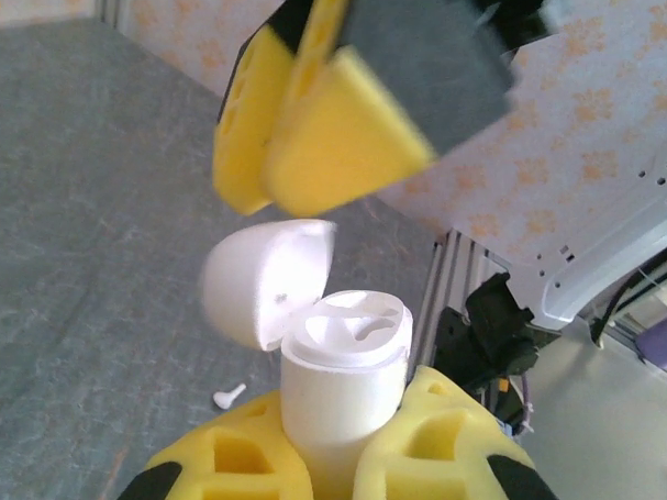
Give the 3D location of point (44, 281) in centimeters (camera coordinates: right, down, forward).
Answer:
(-25.9, 2.9, 38.2)

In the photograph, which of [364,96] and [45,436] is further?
[45,436]

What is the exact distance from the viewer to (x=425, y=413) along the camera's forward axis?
7.3 cm

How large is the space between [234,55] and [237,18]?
0.198ft

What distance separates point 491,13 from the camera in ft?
0.40

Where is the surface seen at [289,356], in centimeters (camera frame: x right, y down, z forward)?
(-0.7, 1.7, 6.8)

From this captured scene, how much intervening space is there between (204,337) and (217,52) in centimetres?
54.9

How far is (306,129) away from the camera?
0.10 meters

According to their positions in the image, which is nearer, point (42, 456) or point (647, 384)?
point (42, 456)

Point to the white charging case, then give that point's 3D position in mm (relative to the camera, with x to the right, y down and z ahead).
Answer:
[344,368], at (2, 18, 65)

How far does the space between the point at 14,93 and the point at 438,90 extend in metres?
0.61

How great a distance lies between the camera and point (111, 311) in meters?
0.39

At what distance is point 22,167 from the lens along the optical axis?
1.490ft

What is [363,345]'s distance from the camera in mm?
69

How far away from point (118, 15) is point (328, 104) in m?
0.85

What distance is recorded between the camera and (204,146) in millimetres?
621

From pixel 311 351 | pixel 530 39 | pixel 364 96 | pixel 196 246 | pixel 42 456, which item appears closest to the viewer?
pixel 311 351

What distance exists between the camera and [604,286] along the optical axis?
1.248 ft
